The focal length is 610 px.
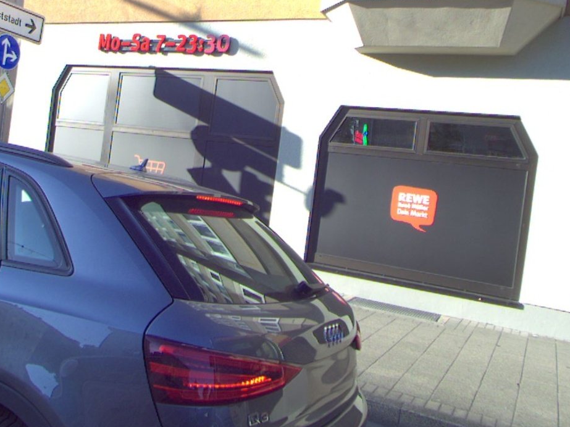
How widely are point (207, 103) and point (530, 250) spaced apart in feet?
17.5

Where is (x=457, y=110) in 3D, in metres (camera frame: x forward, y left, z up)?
(8.99, -2.36, 1.40)

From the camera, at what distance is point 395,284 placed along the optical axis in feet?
30.3

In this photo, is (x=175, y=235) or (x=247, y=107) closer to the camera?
(x=175, y=235)

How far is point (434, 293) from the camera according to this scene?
9088 millimetres

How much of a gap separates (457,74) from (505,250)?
7.99 ft

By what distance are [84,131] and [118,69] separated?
1364mm

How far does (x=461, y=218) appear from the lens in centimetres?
905

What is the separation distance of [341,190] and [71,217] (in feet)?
25.5

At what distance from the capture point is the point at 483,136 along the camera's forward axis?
9.51 meters

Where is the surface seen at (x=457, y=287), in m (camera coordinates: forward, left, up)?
(9.04, -2.34, -0.98)

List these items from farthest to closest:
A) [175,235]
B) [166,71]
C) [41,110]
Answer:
[41,110]
[166,71]
[175,235]

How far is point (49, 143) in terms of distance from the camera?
1168 centimetres

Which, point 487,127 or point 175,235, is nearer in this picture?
point 175,235

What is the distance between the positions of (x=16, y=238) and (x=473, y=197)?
6957mm

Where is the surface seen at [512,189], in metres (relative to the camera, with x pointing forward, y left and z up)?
(8.86, -3.02, 0.33)

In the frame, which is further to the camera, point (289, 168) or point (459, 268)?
point (289, 168)

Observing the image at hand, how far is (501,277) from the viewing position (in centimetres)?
888

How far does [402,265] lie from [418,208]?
0.82 meters

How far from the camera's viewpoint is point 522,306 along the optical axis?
8726mm

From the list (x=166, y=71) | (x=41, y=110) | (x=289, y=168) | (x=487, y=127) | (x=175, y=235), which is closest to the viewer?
(x=175, y=235)

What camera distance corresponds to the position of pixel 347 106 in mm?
9523

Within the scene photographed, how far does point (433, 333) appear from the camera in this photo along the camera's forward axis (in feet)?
25.3
